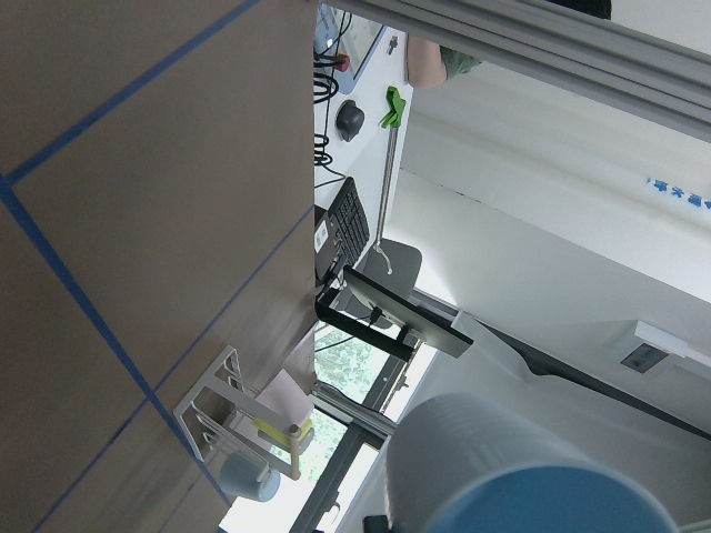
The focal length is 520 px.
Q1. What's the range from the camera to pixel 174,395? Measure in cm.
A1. 73.1 cm

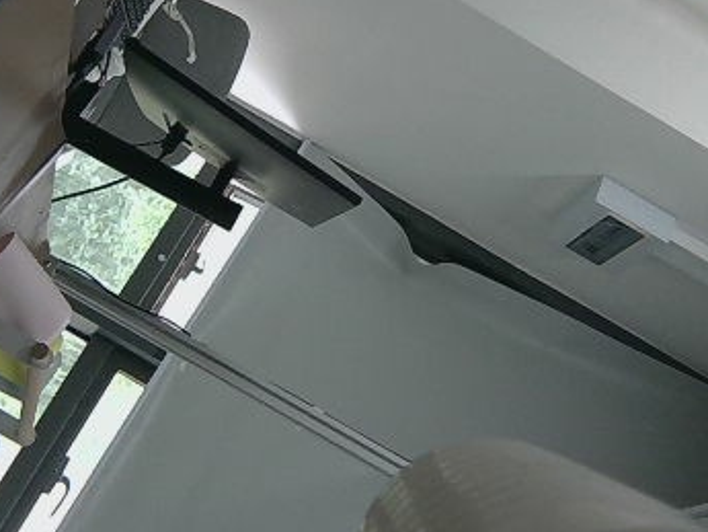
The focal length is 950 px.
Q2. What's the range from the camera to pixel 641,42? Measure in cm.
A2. 249.6 cm

